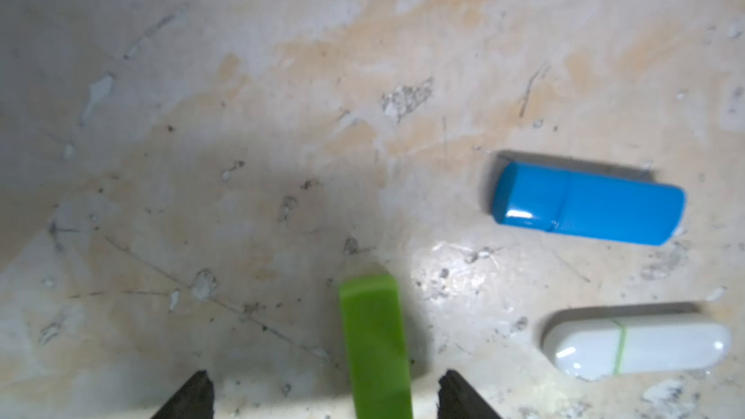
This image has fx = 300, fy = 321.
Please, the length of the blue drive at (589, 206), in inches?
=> around 2.0in
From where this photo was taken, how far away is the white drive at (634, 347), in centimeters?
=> around 9.5cm
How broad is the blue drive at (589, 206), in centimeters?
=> around 1.6cm
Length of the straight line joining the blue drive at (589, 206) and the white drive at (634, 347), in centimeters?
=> around 5.0cm
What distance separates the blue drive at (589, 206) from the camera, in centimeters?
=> around 8.3cm
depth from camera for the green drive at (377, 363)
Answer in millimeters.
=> around 86mm
